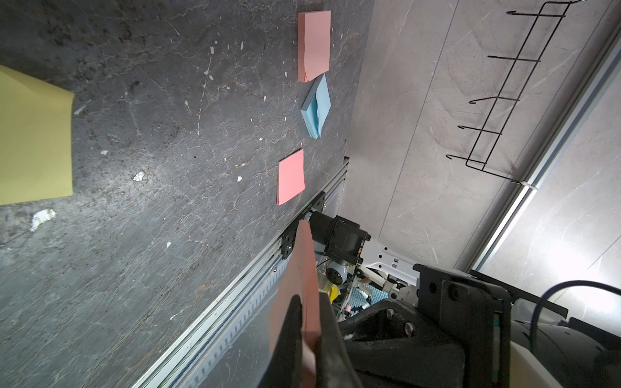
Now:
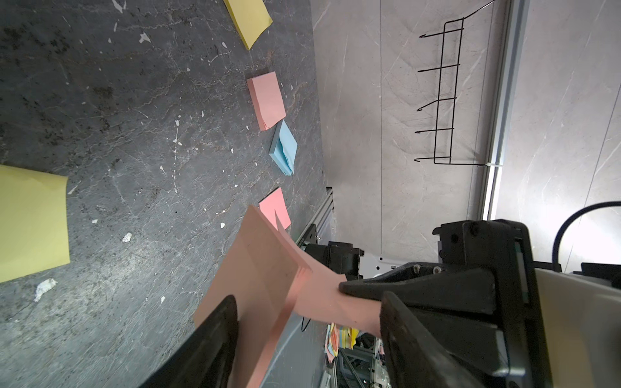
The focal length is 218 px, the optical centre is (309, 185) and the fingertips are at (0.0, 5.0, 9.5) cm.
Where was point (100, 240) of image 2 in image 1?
[109, 175]
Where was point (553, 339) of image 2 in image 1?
out of view
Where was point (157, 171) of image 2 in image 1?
[180, 106]
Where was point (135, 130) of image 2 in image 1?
[161, 48]
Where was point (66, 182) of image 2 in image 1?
[72, 99]
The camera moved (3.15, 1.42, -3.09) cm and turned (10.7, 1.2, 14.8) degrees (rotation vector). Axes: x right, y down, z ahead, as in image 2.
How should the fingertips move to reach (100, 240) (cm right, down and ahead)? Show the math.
Same point in image 1: (109, 175)
Lens distortion: small, but non-square pixels can throw off triangulation
Depth by eye ≈ 16.7 cm
Right of the camera ≈ -16.1 cm
Down from the camera ≈ 4.0 cm
Offset = (right, down, depth) - fingertips = (-16.1, 4.0, 16.7) - (0.0, 5.0, 9.5) = (-16.1, -1.0, 7.2) cm
Would the fingertips close on that exact spot? no
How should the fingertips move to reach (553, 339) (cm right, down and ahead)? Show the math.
Same point in image 1: out of view, so can't triangulate
Depth by eye ≈ 9.5 cm
Right of the camera ≈ 10.6 cm
Down from the camera ≈ 6.3 cm
Offset = (right, down, depth) - fingertips = (10.6, 6.3, 9.5) - (0.0, 5.0, 9.5) = (10.6, 1.3, 0.0) cm
Would the fingertips close on that exact spot? no
